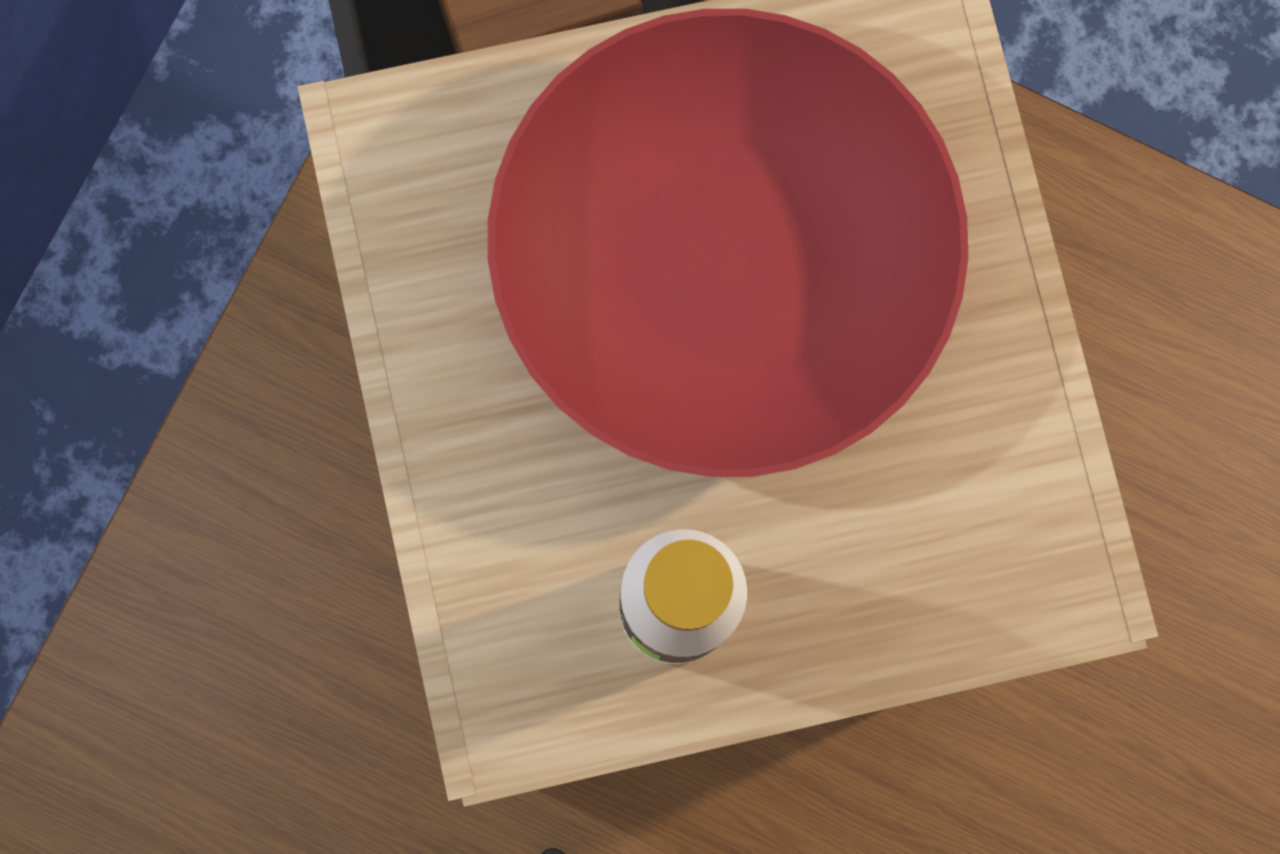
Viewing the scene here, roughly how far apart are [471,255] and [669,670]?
0.608 ft

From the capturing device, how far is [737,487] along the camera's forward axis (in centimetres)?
80.5

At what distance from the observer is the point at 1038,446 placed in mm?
810

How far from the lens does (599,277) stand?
812 mm

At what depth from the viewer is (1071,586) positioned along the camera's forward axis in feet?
2.630

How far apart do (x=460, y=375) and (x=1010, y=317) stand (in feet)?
0.734

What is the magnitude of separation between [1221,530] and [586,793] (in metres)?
0.446

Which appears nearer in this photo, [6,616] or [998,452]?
[998,452]

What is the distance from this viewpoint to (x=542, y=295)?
2.609ft

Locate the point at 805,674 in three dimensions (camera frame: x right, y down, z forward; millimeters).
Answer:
(65, 98, 794)

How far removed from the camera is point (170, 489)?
1.304m

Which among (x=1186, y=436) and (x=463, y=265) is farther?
(x=1186, y=436)

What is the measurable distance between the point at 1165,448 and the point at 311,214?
22.94 inches

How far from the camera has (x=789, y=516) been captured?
0.804 meters

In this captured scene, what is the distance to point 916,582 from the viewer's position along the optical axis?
80.1cm

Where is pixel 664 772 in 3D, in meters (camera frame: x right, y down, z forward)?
(0.016, 0.220, 1.282)

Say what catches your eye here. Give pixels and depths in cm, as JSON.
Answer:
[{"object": "bottle", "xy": [681, 596], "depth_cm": 67.4}]

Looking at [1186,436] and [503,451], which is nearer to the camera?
[503,451]
